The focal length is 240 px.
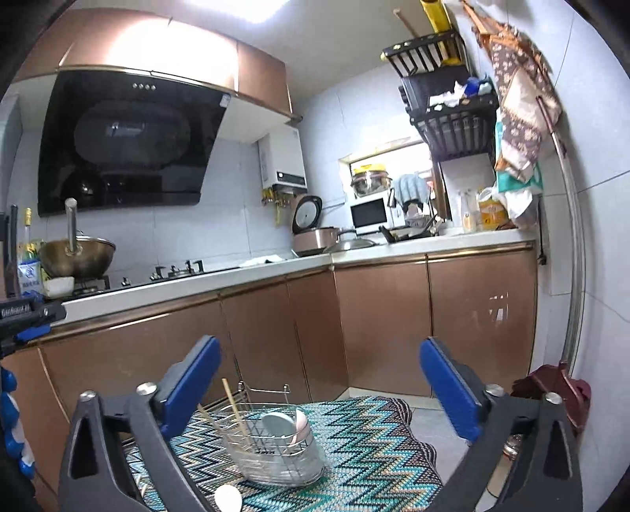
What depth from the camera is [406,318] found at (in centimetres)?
96.4

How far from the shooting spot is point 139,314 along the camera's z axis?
0.469m

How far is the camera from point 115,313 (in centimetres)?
41.4

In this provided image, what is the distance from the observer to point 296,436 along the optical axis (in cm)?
26.2

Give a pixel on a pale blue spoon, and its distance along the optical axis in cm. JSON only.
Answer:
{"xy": [278, 423], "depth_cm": 27.8}

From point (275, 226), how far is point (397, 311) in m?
1.022

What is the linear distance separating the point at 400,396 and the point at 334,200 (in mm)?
1357

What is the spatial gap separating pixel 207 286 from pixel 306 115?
176.8 centimetres

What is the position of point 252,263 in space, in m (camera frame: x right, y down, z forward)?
(-0.275, -0.019, 0.950)

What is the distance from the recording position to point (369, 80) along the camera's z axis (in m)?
1.405

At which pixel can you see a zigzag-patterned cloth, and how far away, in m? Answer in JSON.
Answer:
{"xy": [374, 453], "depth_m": 0.318}

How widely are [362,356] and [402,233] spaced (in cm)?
77.2

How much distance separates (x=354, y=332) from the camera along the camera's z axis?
112.4cm

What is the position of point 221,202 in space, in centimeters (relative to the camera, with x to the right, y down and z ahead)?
(-57.9, -38.8, 130.5)

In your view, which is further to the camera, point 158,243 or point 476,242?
point 158,243

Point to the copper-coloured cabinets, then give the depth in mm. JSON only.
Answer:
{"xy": [394, 323], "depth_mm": 999}

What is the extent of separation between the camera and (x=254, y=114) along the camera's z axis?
43.95 inches

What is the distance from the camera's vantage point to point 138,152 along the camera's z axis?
69.7 centimetres

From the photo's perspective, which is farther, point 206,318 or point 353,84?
point 353,84

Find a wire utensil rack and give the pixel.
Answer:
(276,453)

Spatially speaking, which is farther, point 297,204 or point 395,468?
point 297,204

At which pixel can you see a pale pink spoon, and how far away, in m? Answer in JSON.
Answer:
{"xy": [301, 420], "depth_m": 0.274}
